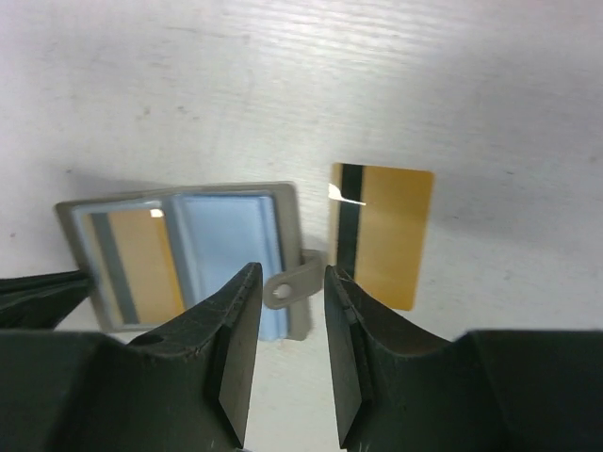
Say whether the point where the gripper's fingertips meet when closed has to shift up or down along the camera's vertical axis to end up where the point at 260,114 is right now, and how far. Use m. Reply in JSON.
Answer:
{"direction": "up", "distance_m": 0.079}

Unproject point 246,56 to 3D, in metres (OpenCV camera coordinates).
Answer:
(-0.028, -0.089, 0.194)

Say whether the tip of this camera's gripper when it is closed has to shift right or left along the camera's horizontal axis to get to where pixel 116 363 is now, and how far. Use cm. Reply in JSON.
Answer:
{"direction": "left", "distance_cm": 1.6}

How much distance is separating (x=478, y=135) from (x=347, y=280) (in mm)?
107

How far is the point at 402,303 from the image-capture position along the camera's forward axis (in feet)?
0.718

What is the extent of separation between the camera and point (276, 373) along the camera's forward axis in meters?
0.272

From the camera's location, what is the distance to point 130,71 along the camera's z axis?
0.217 m

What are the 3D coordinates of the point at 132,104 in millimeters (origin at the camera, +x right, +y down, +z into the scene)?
(-102, -74, 224)

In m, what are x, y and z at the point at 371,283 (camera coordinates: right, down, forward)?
(0.043, 0.035, 0.221)

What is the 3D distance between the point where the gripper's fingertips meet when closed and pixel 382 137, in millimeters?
87

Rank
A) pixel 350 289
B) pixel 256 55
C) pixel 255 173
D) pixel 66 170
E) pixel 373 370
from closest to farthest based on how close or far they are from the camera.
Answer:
pixel 373 370 < pixel 350 289 < pixel 256 55 < pixel 255 173 < pixel 66 170

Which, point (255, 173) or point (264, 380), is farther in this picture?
point (264, 380)

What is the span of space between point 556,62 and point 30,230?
0.360m

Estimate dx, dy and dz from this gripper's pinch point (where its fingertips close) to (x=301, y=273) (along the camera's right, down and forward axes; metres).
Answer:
(0.004, 0.009, 0.063)

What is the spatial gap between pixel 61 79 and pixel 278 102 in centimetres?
14.6

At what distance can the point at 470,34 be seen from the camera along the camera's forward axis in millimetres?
162

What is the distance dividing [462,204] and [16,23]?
0.285 meters

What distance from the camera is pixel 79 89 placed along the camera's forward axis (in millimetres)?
232

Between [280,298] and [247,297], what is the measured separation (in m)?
0.100

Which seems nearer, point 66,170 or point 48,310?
point 48,310

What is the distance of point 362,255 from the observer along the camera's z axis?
0.216 metres

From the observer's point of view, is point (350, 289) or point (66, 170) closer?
point (350, 289)

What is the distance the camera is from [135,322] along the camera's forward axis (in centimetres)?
25.9

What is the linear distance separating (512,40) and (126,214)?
0.220 meters

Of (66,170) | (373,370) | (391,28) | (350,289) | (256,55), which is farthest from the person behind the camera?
(66,170)

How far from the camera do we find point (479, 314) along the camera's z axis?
20.8 centimetres

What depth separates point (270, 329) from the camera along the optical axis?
0.238 metres
